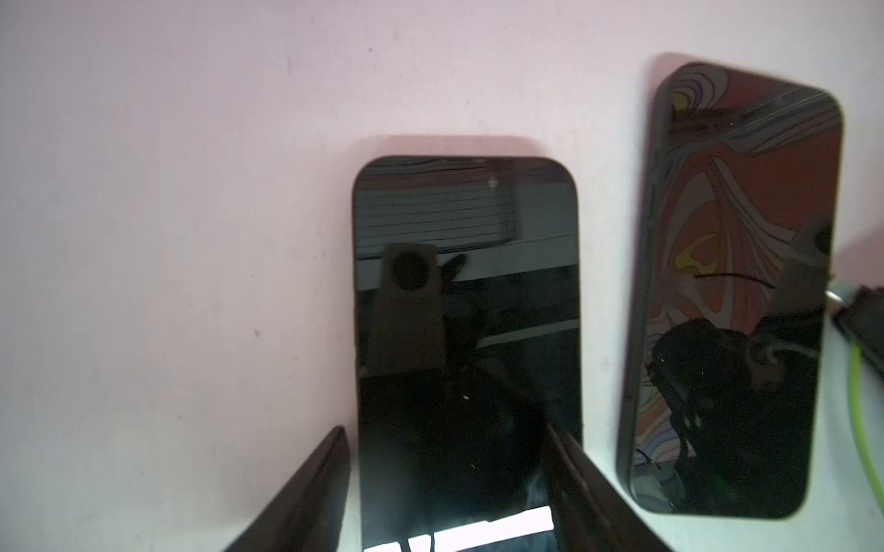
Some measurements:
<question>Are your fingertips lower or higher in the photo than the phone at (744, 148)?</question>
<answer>Lower.</answer>
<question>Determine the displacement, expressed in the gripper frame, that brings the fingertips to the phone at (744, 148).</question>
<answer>Right: 10.6 centimetres; up: 7.5 centimetres; forward: 5.3 centimetres.</answer>
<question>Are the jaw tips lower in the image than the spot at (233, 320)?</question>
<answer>Yes.</answer>
